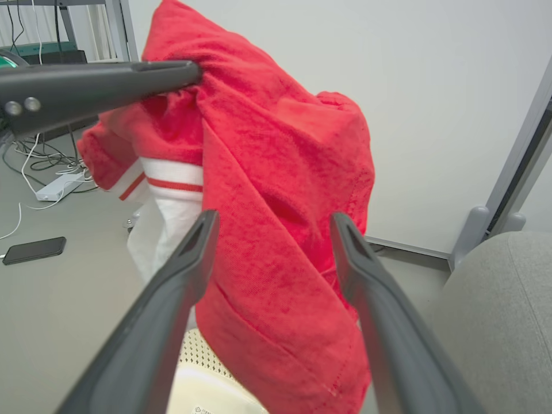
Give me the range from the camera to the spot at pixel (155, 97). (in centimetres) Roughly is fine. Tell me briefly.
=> The spot at pixel (155, 97) is at a depth of 13 centimeters.
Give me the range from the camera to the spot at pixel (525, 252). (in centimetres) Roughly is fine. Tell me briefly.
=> The spot at pixel (525, 252) is at a depth of 39 centimeters.
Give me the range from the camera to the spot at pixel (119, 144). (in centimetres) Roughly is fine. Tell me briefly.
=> The spot at pixel (119, 144) is at a depth of 14 centimeters.
